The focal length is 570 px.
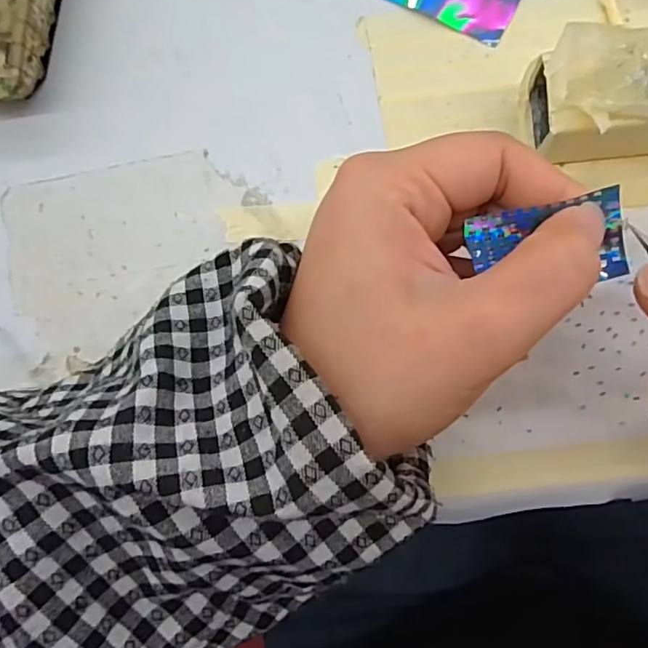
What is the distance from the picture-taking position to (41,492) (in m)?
0.152

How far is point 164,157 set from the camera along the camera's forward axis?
24.0cm

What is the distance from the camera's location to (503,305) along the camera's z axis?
13.2 cm

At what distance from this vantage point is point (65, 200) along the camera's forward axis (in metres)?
0.244

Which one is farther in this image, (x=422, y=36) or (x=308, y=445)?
(x=422, y=36)

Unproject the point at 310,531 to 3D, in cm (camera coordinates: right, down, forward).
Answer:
(-0.3, 5.4, 14.8)

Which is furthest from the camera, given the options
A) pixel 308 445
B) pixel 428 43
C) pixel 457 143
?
pixel 428 43

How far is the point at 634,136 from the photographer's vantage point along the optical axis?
185 millimetres

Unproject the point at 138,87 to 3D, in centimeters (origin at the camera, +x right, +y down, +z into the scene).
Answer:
(-7.6, -9.9, 24.2)

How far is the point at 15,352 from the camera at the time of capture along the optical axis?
0.797 ft

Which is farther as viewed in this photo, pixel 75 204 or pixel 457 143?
pixel 75 204

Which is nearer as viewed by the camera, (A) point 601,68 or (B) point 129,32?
(A) point 601,68

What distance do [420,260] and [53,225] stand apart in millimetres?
170

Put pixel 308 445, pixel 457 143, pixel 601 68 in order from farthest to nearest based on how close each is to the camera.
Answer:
pixel 601 68, pixel 457 143, pixel 308 445

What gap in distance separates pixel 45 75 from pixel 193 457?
0.635 ft

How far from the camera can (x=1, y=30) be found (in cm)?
22.7

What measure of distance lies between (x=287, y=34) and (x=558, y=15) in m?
0.110

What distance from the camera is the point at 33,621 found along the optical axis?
5.99 inches

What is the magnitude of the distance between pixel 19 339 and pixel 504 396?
19.7cm

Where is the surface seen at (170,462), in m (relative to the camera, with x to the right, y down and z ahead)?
(-0.036, 0.033, 0.138)

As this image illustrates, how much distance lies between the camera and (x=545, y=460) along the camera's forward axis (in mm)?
209

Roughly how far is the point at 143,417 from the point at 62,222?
134 mm
